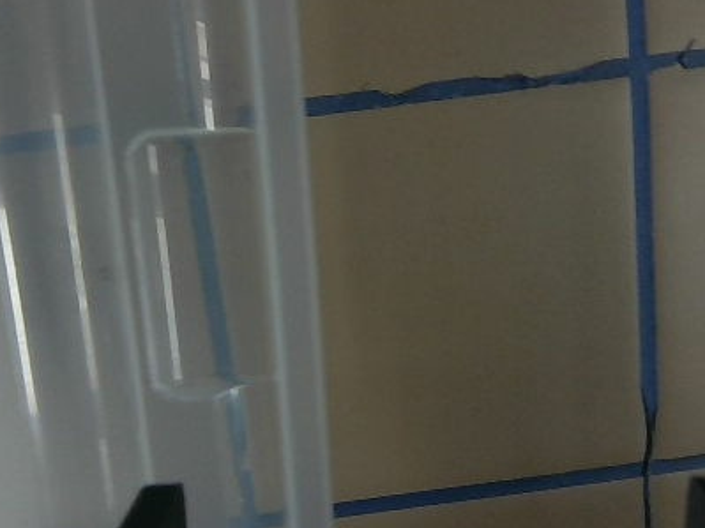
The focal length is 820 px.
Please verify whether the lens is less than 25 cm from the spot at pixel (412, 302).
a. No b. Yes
a
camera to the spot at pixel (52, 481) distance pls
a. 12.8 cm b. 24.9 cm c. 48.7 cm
c
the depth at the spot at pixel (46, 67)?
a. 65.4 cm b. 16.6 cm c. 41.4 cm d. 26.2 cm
c
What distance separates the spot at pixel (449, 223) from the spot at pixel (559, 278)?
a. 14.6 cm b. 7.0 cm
b
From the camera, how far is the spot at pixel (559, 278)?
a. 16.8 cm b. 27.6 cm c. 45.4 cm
c
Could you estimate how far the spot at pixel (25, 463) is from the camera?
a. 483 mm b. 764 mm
a
